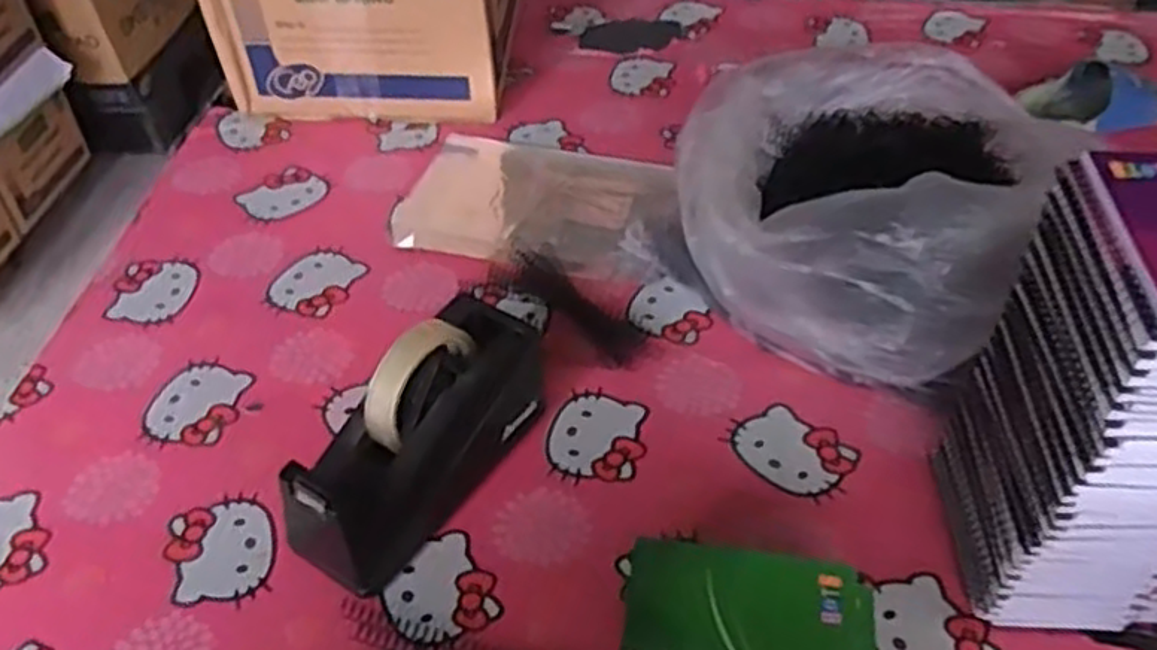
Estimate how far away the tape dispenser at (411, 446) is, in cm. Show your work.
Edge pixels: (523, 320), (310, 564)
Physical span ~ 22.5 cm
Span in the image = sqrt((523 - 310)**2 + (564 - 320)**2) = 324 px
Focal length ~ 950 px
Distance = focal length * physical span / span in the image = 950 * 22.5 / 324 = 66.0 cm
